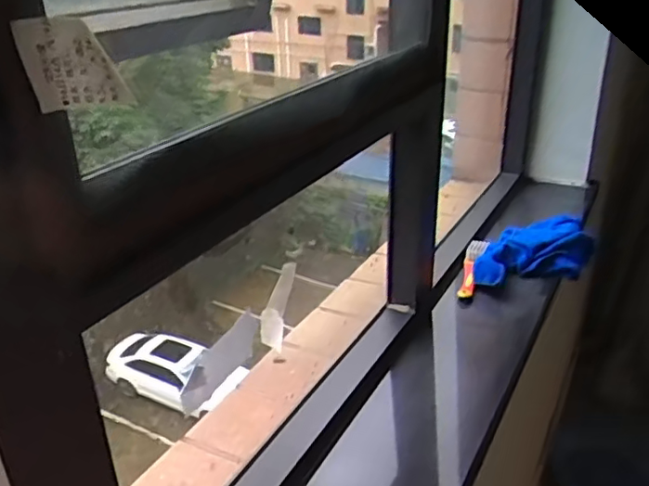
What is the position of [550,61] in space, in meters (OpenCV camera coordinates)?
(0.577, -0.464, 1.589)

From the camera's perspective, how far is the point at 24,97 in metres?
0.275

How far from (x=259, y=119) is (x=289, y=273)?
213 millimetres

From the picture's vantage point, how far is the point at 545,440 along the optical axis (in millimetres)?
2397

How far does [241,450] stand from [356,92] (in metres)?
0.412

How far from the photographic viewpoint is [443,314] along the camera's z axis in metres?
0.948

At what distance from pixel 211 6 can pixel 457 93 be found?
71.1 cm

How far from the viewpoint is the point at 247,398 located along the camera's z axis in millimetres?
796

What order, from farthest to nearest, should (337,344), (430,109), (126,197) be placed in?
(337,344) > (430,109) > (126,197)

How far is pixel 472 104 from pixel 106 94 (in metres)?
1.186

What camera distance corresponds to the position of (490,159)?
1.426 metres

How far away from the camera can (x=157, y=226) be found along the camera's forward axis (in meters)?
0.371

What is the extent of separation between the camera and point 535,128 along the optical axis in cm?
175.5

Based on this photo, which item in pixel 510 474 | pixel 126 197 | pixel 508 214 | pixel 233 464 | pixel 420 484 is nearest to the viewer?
pixel 126 197

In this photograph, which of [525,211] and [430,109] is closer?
[430,109]

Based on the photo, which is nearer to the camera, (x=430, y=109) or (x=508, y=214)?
(x=430, y=109)

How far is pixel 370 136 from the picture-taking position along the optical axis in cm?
63.3

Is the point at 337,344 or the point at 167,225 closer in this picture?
the point at 167,225

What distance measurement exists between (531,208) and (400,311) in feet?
1.967

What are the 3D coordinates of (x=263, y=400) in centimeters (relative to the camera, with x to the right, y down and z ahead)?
(-7.8, 20.0, 78.8)

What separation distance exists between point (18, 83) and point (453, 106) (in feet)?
3.796

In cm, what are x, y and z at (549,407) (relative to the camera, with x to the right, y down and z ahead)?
(85.6, 62.8, 236.6)

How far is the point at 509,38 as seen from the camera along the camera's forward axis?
1.394 metres
